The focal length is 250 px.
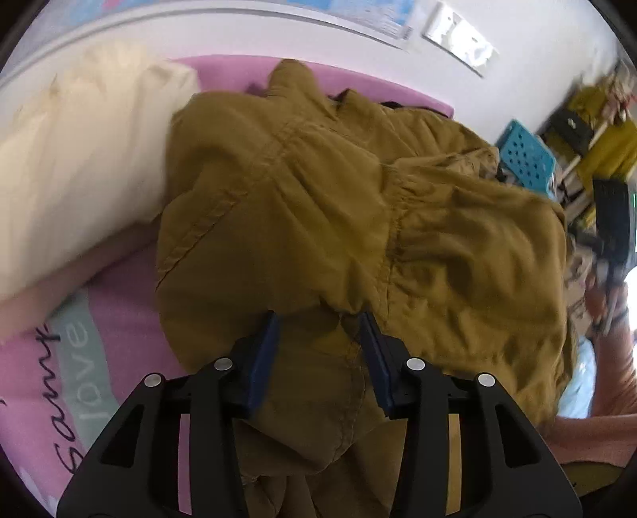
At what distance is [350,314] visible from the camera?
11.6 cm

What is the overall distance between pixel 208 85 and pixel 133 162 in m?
0.212

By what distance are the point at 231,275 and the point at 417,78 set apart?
46.9 centimetres

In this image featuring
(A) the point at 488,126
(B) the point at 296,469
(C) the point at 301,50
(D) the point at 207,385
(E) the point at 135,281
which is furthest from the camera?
(A) the point at 488,126

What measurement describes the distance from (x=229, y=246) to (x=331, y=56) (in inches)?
13.10

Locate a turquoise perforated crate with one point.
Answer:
[525, 159]

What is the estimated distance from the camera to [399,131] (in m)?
0.286

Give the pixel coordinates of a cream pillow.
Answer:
[75,159]

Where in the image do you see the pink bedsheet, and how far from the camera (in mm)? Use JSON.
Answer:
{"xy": [119, 318], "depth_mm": 118}

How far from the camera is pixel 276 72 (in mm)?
197

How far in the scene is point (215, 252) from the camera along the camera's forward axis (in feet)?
0.339

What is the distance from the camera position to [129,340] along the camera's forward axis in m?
0.115

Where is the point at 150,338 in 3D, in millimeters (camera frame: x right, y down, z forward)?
(-106, 49, 122)

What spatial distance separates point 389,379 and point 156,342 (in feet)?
0.446

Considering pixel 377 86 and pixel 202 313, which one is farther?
pixel 377 86

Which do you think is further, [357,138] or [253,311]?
[357,138]

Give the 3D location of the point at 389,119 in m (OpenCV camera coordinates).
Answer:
(0.096, -0.192, 0.285)

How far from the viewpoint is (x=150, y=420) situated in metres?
0.044

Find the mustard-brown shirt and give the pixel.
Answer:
[318,207]

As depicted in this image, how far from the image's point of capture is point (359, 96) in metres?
0.276

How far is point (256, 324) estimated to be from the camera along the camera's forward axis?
0.355 ft
